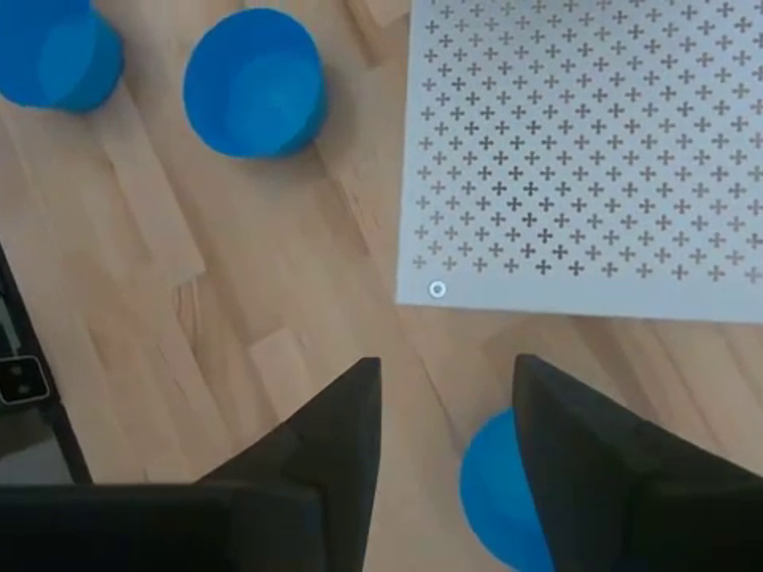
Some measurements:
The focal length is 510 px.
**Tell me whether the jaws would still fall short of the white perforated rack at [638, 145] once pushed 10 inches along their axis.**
no

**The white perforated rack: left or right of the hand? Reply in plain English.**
It's right for the white perforated rack.

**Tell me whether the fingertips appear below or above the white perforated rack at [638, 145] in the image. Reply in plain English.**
The fingertips appear below the white perforated rack at [638, 145] in the image.

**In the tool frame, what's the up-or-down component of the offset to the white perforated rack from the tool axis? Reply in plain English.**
Around 1.3 inches up, I think.

